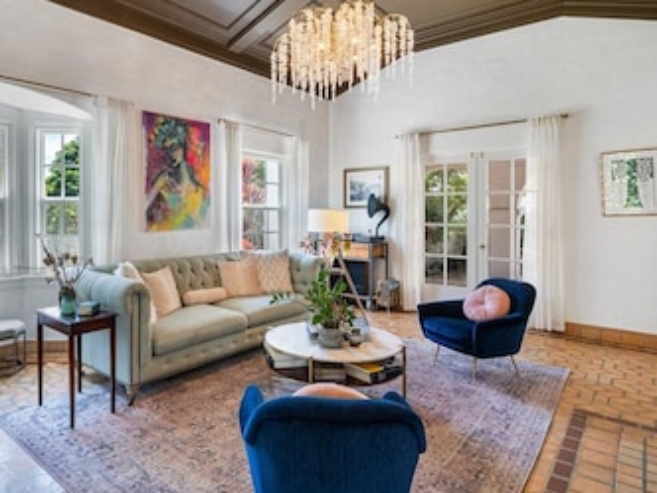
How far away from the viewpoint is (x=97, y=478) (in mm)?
2204

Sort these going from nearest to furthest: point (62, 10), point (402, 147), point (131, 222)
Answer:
point (62, 10) → point (131, 222) → point (402, 147)

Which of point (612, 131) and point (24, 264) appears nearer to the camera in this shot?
point (24, 264)

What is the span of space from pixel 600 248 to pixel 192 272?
425cm

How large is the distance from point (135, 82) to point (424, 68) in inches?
147

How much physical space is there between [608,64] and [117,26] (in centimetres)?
493

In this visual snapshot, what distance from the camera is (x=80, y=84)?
3554 millimetres

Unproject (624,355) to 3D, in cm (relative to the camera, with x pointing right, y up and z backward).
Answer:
(265, -99, -499)

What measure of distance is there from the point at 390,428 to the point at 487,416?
2054mm

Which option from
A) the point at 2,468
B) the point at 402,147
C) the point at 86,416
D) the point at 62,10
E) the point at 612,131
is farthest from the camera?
the point at 402,147

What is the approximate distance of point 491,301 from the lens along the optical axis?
161 inches

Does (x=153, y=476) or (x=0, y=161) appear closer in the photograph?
(x=153, y=476)

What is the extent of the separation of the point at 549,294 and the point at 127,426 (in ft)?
14.9

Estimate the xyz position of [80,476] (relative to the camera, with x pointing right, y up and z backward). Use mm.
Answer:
(-1314, -1197, -2198)

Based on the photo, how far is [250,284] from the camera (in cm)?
465

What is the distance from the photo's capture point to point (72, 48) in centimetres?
344

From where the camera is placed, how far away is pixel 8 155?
12.3 ft

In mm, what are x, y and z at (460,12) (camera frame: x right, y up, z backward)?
(1388, 2668, -5399)

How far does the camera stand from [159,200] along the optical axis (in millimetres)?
4373

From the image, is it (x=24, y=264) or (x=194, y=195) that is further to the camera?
(x=194, y=195)

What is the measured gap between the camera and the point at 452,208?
615 cm

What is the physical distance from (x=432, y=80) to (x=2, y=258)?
212 inches

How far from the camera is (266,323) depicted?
13.9ft
